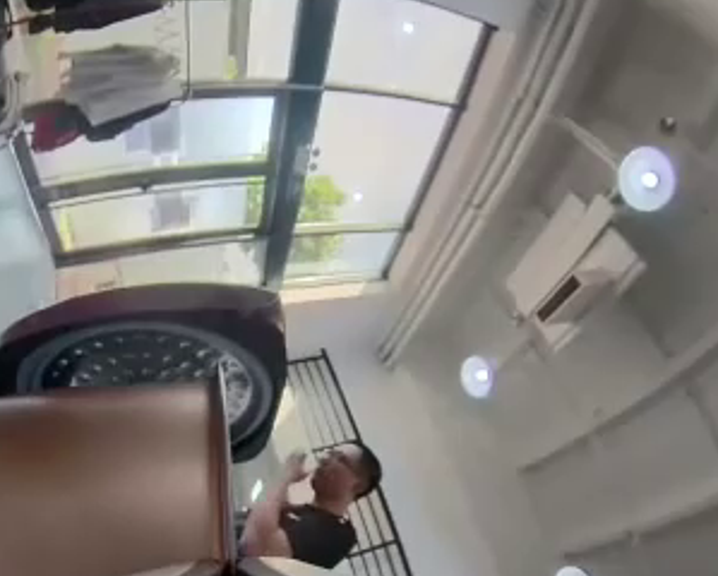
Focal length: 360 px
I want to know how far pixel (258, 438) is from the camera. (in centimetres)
34.9 centimetres

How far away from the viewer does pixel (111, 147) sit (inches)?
105.1 inches

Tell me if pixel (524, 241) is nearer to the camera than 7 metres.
yes

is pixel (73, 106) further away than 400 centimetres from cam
no

